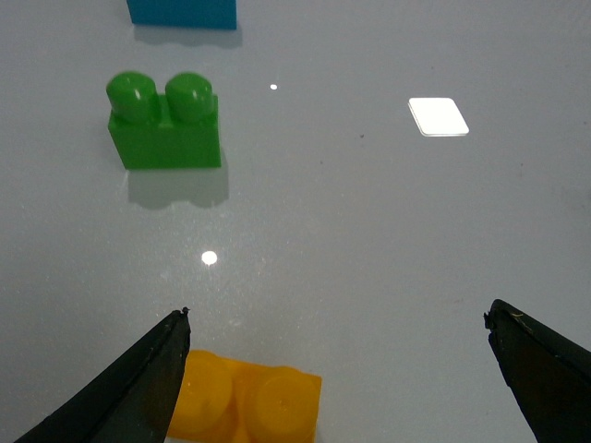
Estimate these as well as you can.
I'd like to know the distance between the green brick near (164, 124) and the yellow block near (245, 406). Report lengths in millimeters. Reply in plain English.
Taking depth into account, the green brick near (164, 124) and the yellow block near (245, 406) are 165 mm apart.
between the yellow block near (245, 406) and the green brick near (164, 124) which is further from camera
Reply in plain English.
Seen from the camera, of the yellow block near (245, 406) and the green brick near (164, 124) the further one is the green brick.
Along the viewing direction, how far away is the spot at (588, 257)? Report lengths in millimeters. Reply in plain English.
Along the camera's viewing axis, the spot at (588, 257) is 252 mm out.
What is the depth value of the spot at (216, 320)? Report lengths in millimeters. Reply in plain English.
The spot at (216, 320) lies at roughly 200 mm from the camera.
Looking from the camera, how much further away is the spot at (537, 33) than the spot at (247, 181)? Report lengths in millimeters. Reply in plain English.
From the camera, the spot at (537, 33) is more distant than the spot at (247, 181) by 175 mm.
